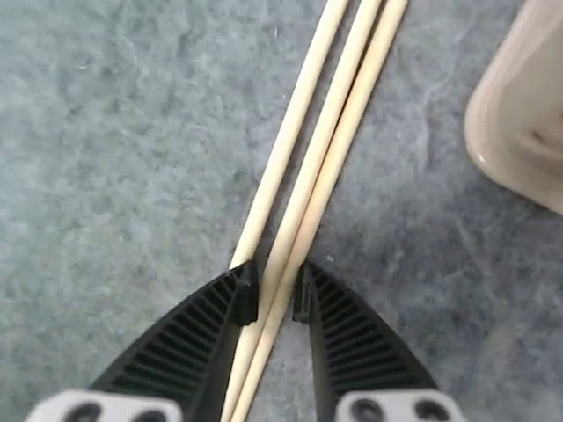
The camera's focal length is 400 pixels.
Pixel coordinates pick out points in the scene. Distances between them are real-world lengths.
The segment joining point (387, 221) and point (240, 63) has a length of 7 cm.
The segment joining point (89, 204) and point (545, 219) has a length of 15 cm.
The segment joining point (442, 240) and point (297, 137) has a length of 5 cm.
From the look of it, point (240, 63) is 13 cm from the camera.
The camera is separated from point (297, 137) by 13 cm.
The depth of point (66, 43) is 15 cm.
Seen from the camera, point (387, 221) lies at a depth of 12 cm.
